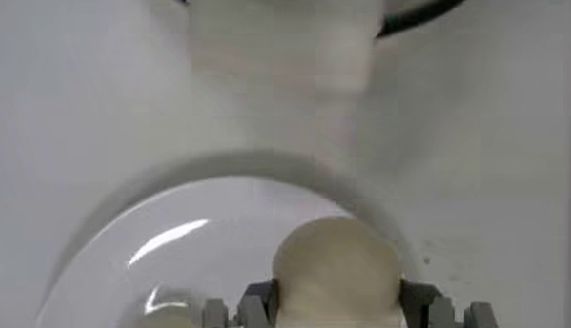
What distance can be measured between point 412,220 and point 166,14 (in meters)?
0.304

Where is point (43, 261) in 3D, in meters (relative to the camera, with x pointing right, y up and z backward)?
(-0.209, -0.085, -0.378)

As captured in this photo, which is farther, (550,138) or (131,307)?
(550,138)

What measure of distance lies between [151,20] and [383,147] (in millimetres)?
247

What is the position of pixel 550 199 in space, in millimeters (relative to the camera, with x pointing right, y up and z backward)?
(281, -37, -423)

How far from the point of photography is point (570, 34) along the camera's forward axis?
43.8cm

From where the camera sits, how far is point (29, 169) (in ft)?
1.263

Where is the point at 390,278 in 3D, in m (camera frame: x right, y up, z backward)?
(0.054, -0.059, -0.210)

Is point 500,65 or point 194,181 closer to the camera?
point 194,181

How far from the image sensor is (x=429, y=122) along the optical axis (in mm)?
420

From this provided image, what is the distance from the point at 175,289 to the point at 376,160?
0.223 meters

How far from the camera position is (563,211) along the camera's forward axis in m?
0.421

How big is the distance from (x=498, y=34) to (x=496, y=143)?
0.116 metres

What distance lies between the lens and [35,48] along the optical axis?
0.395 metres

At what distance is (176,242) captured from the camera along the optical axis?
0.378 metres

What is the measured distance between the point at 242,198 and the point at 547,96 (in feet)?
1.112

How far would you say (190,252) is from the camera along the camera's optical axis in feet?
1.247

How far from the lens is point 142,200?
0.390 meters

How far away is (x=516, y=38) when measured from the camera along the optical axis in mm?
437

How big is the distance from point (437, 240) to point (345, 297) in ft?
0.782
